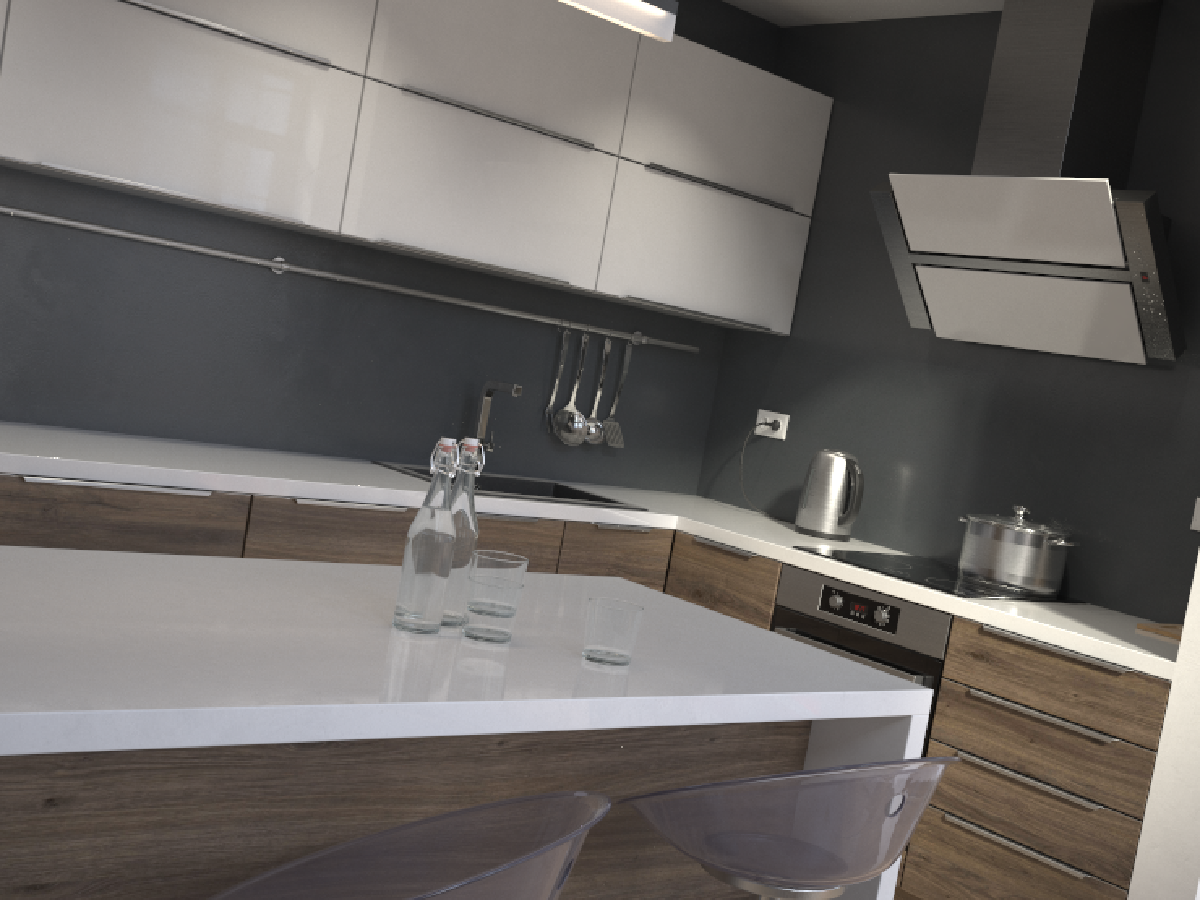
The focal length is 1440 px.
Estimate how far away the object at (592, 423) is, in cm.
462.5
